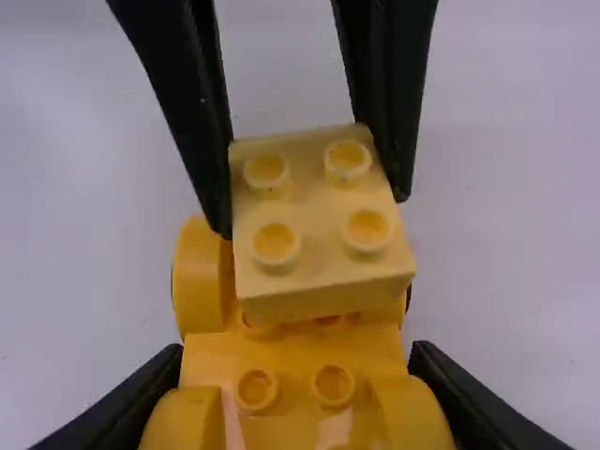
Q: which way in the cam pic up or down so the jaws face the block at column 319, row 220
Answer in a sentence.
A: For pointing at the block at column 319, row 220, the required shift in the wrist image is up.
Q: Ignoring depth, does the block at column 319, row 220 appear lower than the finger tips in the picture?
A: No.
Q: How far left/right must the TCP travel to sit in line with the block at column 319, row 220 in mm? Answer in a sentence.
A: In the left-right direction, the block at column 319, row 220 is displaced from the claw by 3 millimetres to the right.
